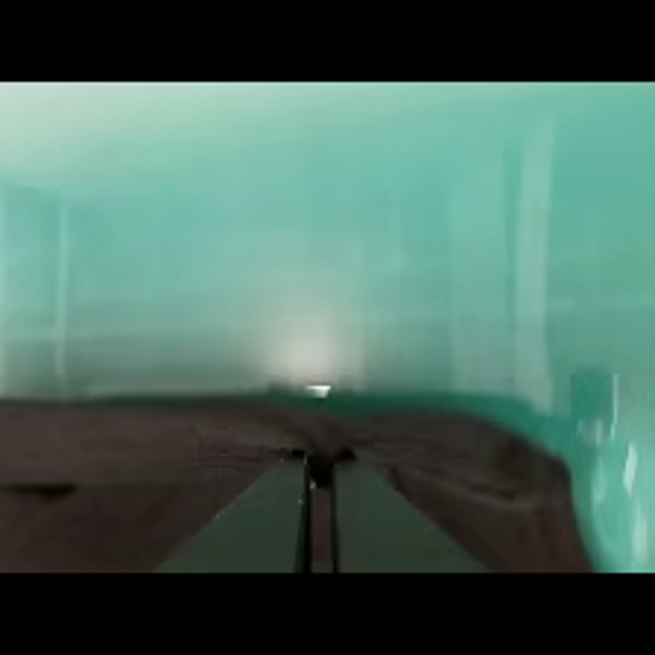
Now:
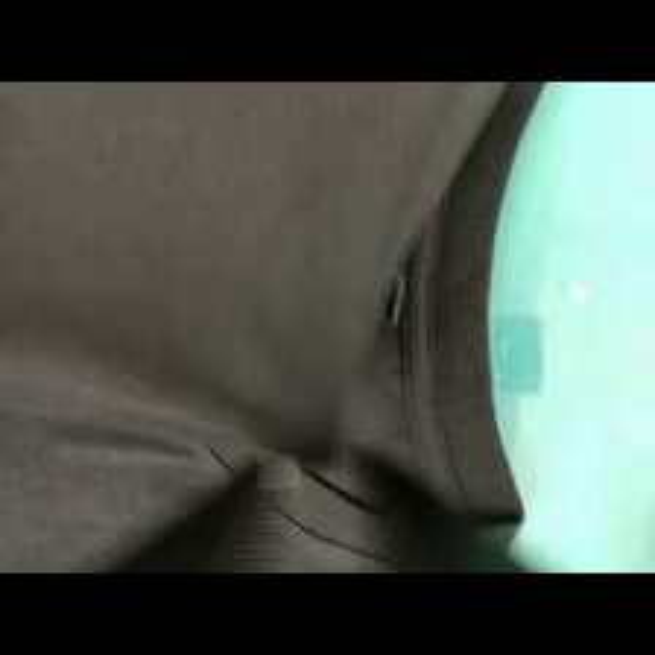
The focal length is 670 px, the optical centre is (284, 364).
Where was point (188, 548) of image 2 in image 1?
on the gripper
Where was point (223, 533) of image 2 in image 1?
on the gripper
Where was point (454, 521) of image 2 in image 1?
on the gripper
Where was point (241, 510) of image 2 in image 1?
on the gripper
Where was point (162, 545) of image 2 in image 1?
on the gripper
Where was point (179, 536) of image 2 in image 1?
on the gripper
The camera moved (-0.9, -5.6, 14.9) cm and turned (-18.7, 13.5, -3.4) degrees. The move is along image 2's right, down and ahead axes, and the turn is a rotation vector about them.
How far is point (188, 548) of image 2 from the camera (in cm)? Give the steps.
In image 1: it moves with the camera, so can't triangulate
Depth by eye ≈ 11.2 cm
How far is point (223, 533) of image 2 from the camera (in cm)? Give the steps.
In image 1: it moves with the camera, so can't triangulate
Depth by eye ≈ 11.9 cm
